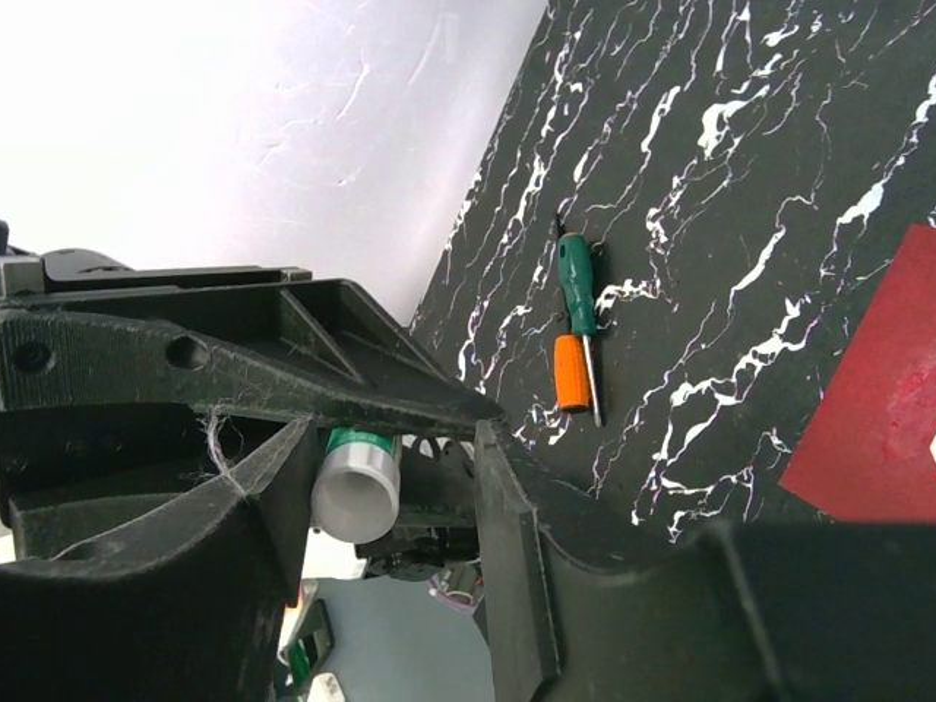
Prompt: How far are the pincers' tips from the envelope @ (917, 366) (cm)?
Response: 32.2

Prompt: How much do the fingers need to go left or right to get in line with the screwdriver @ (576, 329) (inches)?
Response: 5.3 right

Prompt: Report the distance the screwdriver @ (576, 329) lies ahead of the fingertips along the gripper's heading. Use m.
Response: 0.269

